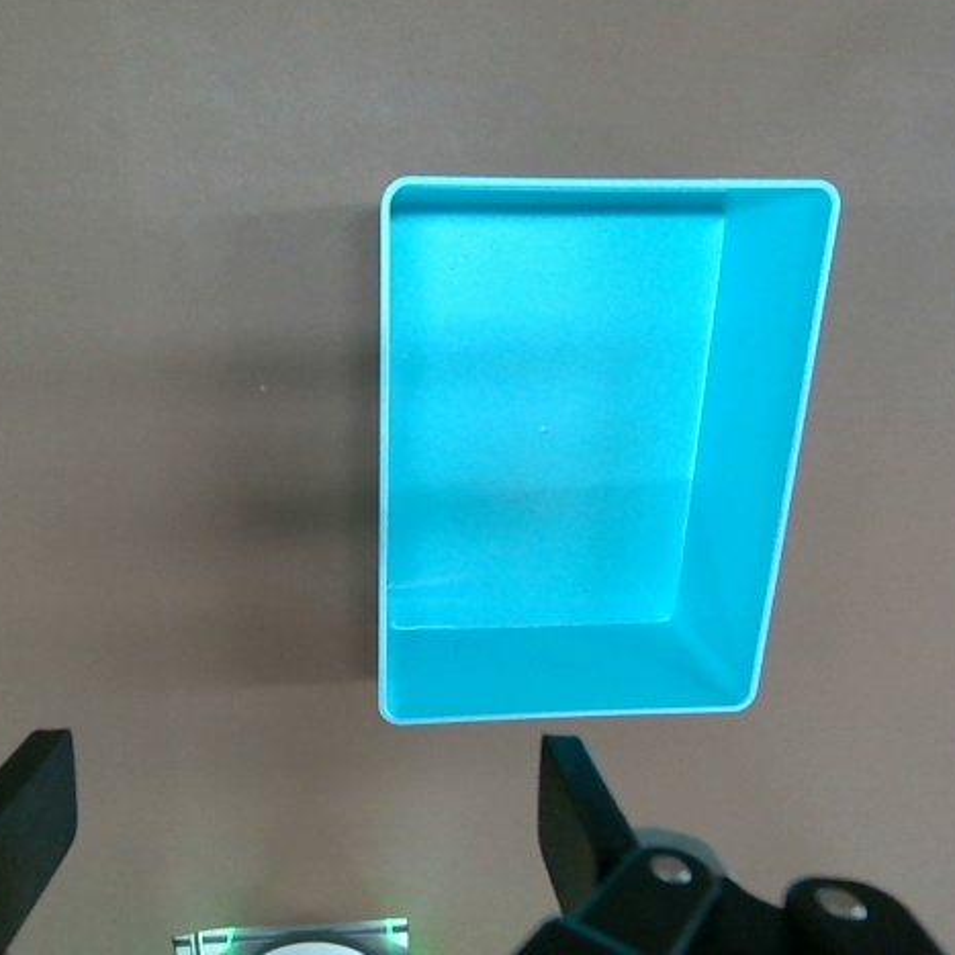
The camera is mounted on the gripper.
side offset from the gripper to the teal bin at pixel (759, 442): Right: 9.9 in
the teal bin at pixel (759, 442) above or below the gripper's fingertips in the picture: Above
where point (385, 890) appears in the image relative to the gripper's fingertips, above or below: Below
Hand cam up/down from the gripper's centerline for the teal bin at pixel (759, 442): Up
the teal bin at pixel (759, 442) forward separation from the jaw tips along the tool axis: 12.6 in
